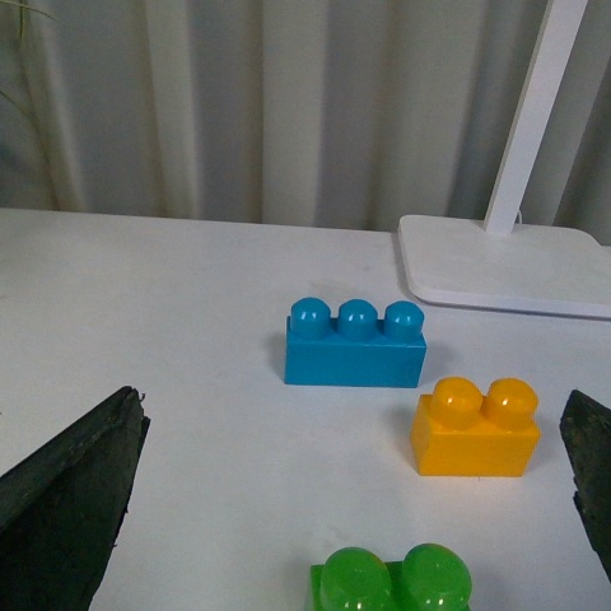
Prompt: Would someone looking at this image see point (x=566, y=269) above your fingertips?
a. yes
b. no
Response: a. yes

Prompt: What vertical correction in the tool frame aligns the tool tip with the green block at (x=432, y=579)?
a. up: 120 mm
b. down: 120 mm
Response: b. down: 120 mm

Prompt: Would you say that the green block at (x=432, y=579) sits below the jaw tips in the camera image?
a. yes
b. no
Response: a. yes

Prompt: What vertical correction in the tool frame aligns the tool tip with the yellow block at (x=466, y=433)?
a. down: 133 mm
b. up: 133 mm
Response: a. down: 133 mm

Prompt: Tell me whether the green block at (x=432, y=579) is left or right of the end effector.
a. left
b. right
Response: b. right

